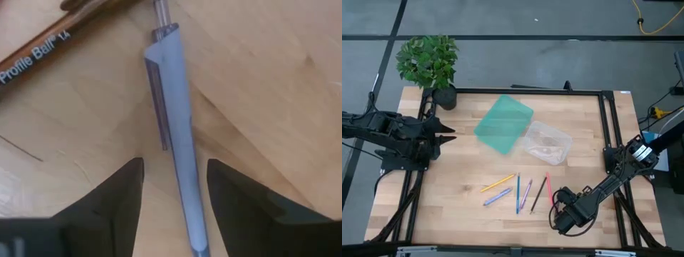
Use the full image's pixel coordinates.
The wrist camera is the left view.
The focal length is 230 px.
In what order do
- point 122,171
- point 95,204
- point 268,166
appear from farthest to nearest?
1. point 268,166
2. point 122,171
3. point 95,204

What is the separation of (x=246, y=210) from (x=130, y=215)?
0.035 m

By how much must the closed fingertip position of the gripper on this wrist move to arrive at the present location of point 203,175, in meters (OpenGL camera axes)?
(0.012, -0.005, -0.006)

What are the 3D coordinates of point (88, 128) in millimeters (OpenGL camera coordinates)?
(-34, 0, -93)

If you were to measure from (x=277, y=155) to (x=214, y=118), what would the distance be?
0.043 m

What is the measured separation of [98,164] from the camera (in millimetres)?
100

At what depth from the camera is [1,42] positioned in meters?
0.076

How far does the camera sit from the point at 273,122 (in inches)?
4.53

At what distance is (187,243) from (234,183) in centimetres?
7.0

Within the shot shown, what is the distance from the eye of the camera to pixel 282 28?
0.327 ft

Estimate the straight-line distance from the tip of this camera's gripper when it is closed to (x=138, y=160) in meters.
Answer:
0.025

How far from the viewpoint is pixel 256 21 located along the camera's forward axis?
0.096 metres

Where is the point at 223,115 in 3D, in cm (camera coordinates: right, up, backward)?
(2.4, 0.6, -10.7)

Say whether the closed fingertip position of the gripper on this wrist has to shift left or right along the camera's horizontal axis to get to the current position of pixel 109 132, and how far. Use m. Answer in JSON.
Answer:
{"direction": "left", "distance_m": 0.030}

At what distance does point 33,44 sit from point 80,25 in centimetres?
1.7

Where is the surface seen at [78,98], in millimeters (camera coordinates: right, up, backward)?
(-36, 12, -89)

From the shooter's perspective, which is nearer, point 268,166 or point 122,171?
point 122,171

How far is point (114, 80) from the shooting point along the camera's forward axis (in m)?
0.090

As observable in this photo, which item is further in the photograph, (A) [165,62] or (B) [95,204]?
(A) [165,62]

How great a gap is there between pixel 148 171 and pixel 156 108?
30mm

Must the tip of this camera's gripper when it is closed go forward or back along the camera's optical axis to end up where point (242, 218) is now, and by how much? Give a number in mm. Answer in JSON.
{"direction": "back", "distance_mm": 37}

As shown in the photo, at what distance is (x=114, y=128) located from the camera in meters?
0.096

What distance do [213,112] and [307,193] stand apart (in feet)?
0.268

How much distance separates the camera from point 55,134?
91 millimetres

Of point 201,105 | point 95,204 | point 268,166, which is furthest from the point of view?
point 268,166

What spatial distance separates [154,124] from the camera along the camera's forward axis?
0.328 ft

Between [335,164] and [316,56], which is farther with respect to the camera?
[335,164]
